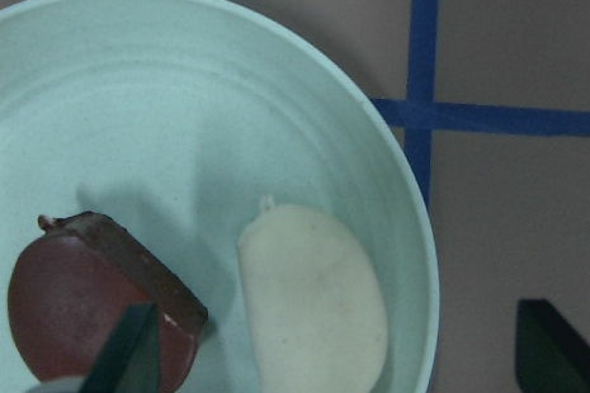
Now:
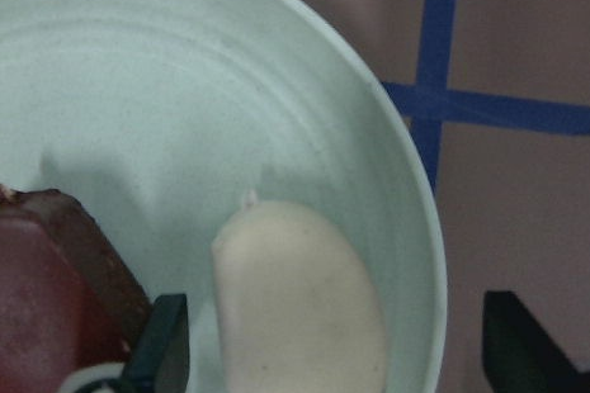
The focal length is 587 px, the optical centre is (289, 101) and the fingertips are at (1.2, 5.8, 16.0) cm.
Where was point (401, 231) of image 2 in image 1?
[398, 225]
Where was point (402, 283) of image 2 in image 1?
[402, 269]
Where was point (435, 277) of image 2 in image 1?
[427, 261]
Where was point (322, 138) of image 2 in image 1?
[328, 150]
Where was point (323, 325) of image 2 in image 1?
[332, 304]
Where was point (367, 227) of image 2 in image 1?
[370, 223]
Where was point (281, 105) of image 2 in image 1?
[291, 124]
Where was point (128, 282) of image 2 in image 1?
[164, 273]
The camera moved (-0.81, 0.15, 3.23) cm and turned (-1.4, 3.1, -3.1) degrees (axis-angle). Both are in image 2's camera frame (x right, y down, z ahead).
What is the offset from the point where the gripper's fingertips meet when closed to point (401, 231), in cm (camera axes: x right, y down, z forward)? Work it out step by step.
In image 1: (398, 225)
Lens distortion: small
Without the rotation = (398, 225) rotated by (1.4, -3.1, 3.1) degrees = (359, 214)
Disparity in x = 359 - 401 = -42 px
Pixels from centre = 359 - 289 = 70 px
Depth = (focal length * move right - pixels from centre * move ahead) / disparity = (587 * (-0.81) - 70 * 3.23) / (-42) = (-475.47 - 226.1) / (-42) = -701.57 / (-42) = 16.7 cm
Right of the camera = (x - centre x) * depth / focal length = (401 - 289) * 16.7 / 587 = 3.2 cm
Down from the camera = (y - centre y) * depth / focal length = (231 - 101) * 16.7 / 587 = 3.7 cm
Offset = (right, down, depth) - fingertips = (3.2, 3.7, 16.7) - (1.2, 5.8, 16.0) = (2.0, -2.1, 0.7) cm
Would closing now pinch that exact spot? no
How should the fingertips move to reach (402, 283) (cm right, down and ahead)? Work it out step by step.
In image 1: (402, 269)
Lens distortion: small
Without the rotation = (402, 269) rotated by (1.4, -3.1, 3.1) degrees = (360, 257)
Disparity in x = 360 - 402 = -42 px
Pixels from centre = 360 - 289 = 71 px
Depth = (focal length * move right - pixels from centre * move ahead) / disparity = (587 * (-0.81) - 71 * 3.23) / (-42) = (-475.47 - 229.33) / (-42) = -704.8 / (-42) = 16.8 cm
Right of the camera = (x - centre x) * depth / focal length = (402 - 289) * 16.8 / 587 = 3.2 cm
Down from the camera = (y - centre y) * depth / focal length = (283 - 101) * 16.8 / 587 = 5.2 cm
Offset = (right, down, depth) - fingertips = (3.2, 5.2, 16.8) - (1.2, 5.8, 16.0) = (2.0, -0.6, 0.8) cm
Would closing now pinch that exact spot? maybe
